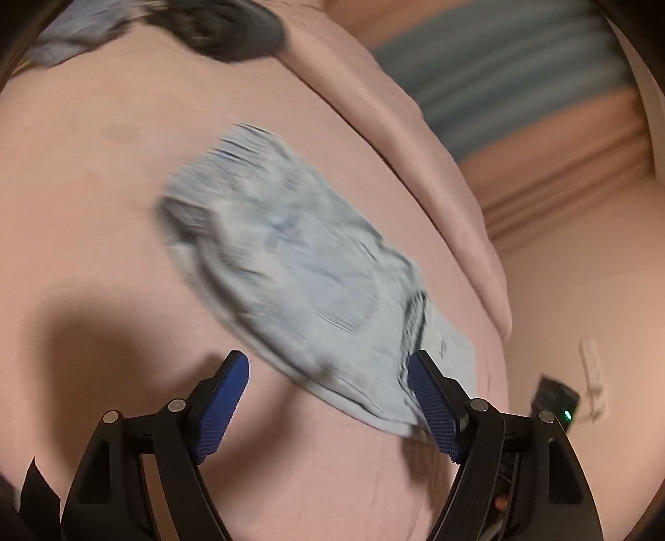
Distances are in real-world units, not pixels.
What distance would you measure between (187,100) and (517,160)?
1405 millimetres

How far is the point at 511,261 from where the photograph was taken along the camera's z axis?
3.941 ft

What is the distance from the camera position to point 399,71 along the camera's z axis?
904 mm

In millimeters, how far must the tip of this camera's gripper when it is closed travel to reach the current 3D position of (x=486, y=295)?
876

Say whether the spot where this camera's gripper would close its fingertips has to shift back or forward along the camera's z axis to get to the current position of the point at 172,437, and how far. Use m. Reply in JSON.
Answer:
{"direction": "back", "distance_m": 0.077}

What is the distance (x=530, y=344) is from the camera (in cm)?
89.7

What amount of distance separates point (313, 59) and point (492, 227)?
1.259 m

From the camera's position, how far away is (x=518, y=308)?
1.040 metres

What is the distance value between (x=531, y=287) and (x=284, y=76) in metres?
1.353

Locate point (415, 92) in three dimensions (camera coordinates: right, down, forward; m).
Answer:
(0.418, -0.925, 0.964)

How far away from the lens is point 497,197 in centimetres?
111.0

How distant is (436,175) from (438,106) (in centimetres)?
75.8

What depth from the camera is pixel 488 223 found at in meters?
1.218

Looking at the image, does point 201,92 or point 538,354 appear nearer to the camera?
point 201,92

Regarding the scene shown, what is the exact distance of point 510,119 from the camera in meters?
0.856

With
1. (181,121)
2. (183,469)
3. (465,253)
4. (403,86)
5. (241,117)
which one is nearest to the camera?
(183,469)

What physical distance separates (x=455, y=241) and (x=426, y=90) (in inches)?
34.05

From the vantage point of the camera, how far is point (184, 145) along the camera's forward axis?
15.9cm

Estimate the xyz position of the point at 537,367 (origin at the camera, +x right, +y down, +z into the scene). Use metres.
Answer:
(0.911, 0.380, 0.809)

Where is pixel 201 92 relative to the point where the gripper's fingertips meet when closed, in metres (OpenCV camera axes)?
(-0.135, -0.233, 0.061)

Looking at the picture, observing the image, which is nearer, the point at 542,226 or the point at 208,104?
the point at 208,104

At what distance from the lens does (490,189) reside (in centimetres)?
111.1

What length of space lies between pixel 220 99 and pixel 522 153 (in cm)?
137.0

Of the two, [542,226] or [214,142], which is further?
[542,226]

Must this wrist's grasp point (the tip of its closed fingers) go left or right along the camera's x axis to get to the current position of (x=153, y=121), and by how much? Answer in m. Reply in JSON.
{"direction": "left", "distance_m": 0.141}

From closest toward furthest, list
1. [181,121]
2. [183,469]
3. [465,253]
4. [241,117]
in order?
[183,469], [181,121], [241,117], [465,253]

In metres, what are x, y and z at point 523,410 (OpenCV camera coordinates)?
(0.825, 0.554, 0.761)
